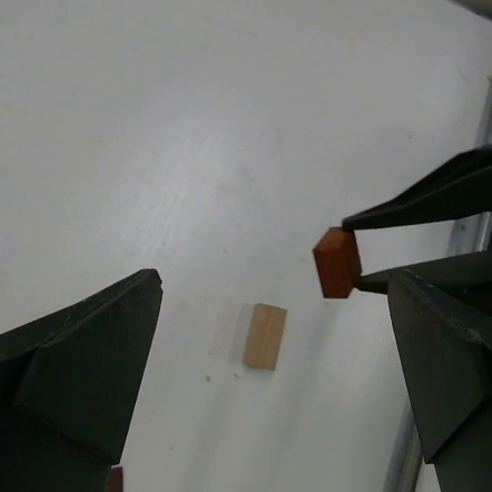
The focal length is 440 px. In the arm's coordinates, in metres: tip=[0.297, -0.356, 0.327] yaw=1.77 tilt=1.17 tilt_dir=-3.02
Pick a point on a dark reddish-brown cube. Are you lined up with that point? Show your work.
Dark reddish-brown cube: pixel (335, 253)
Spot straight below the gripper: (227, 328)
Error right in the picture ≈ 0.040 m
Error up in the picture ≈ 0.023 m
Picture right, in the arm's axes = (cos(yaw), sin(yaw)) = (cos(1.77), sin(1.77)) = (-0.198, 0.980)
Picture up, in the arm's axes = (-sin(yaw), cos(yaw)) = (-0.980, -0.198)
Move = error right × picture right + error up × picture up = 0.040 × (-0.198, 0.980) + 0.023 × (-0.980, -0.198) = (-0.030, 0.035) m
Target = tip + move = (0.297, -0.356) + (-0.030, 0.035) = (0.267, -0.321) m
Length of the move = √((-0.030)² + 0.035²) = 0.046 m
Lined up (within 0.02 m)? 0.046 ≥ 0.02, so no
